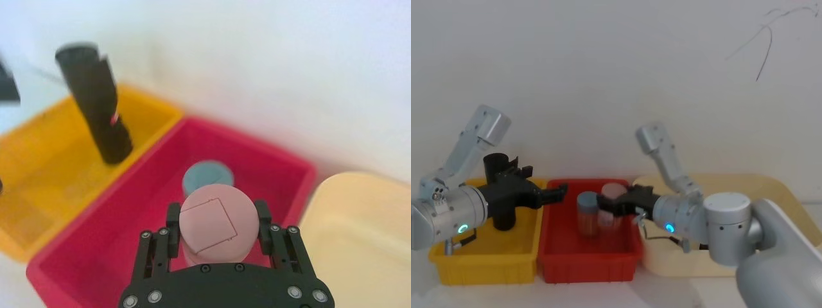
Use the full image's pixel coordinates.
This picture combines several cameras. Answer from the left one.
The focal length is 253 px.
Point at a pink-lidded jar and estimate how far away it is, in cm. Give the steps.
Position in the image: (218, 221)
Opposite edges: (179, 225), (259, 221)
Size in pixels = sqrt((259 - 179)^2 + (225 - 221)^2) = 80 px
Actual size: about 4.7 cm
Depth = focal length * actual size / size in pixels = 253 * 4.7 / 80 = 14.9 cm
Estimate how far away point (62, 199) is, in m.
0.334
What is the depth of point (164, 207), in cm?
31.5
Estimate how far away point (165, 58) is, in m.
0.367
